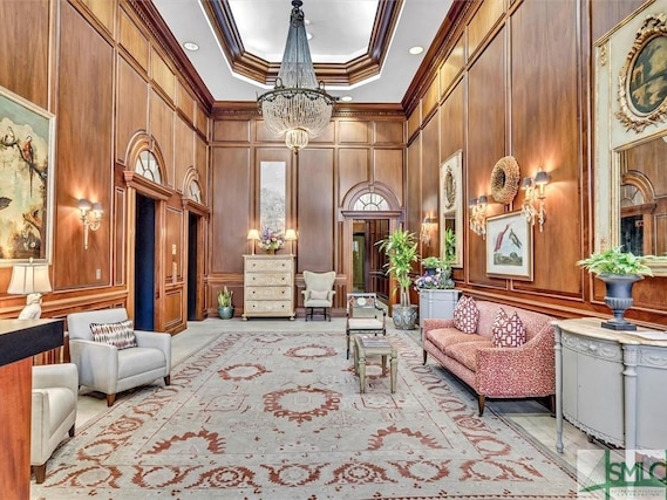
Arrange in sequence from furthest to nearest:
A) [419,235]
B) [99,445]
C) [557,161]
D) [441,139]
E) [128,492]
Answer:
[419,235] > [441,139] > [557,161] > [99,445] > [128,492]

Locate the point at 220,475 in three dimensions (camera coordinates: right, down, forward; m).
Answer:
(-0.74, 1.48, 2.48)

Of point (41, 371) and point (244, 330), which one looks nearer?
point (41, 371)

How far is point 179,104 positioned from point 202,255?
3.29 metres

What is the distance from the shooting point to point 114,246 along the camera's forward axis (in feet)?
16.1

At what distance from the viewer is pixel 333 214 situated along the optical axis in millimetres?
9207

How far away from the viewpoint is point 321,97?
566cm

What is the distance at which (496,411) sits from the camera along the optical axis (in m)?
3.58

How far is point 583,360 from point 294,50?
5.39 meters

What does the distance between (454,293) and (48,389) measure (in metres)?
5.00

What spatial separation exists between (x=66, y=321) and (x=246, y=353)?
2437 millimetres

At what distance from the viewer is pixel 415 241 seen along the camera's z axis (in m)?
8.50

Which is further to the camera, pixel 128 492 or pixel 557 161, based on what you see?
pixel 557 161

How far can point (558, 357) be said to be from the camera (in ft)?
9.28

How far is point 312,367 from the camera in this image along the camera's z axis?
490cm

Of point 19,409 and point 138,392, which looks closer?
point 19,409

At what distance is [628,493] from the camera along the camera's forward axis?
7.71 feet

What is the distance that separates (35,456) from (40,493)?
0.73 feet

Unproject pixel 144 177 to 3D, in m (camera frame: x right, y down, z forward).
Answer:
(-2.86, -1.10, 5.71)

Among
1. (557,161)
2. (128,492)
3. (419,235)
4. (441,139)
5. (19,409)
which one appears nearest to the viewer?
(19,409)

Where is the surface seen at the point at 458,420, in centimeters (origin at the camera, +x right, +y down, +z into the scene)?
(109, 149, 335)

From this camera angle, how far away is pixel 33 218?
11.2 ft

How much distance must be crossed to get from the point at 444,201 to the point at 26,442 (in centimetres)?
635
